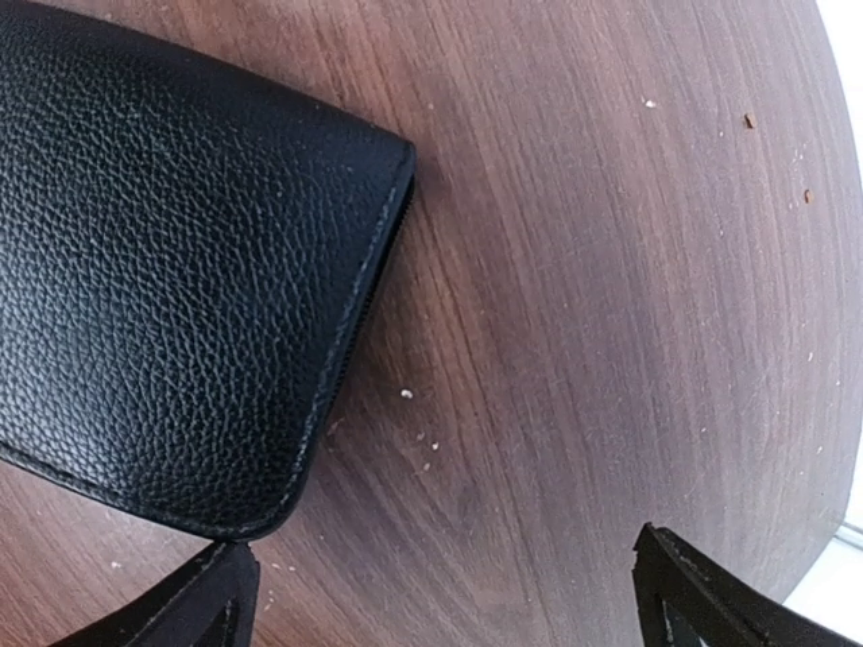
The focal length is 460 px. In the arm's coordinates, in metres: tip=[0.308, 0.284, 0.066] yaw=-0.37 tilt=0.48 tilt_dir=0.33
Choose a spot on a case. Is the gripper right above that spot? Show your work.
Case: at (177, 270)
Where the gripper would land: (382, 471)
Offset right in the picture ≈ -0.051 m
Offset up in the picture ≈ 0.067 m
Picture right, in the arm's axes = (cos(yaw), sin(yaw)) = (cos(-0.37), sin(-0.37)) = (0.932, -0.362)
Picture up, in the arm's axes = (-sin(yaw), cos(yaw)) = (0.362, 0.932)
Move = offset right * picture right + offset up * picture up = -0.051 * (0.932, -0.362) + 0.067 * (0.362, 0.932) = (-0.023, 0.081) m
Goal = tip + move = (0.308, 0.284) + (-0.023, 0.081) = (0.285, 0.365) m
Distance to move = sqrt((-0.023)^2 + 0.081^2) = 0.084 m
Lined up (within 0.02 m)? 0.084 >= 0.02, so no
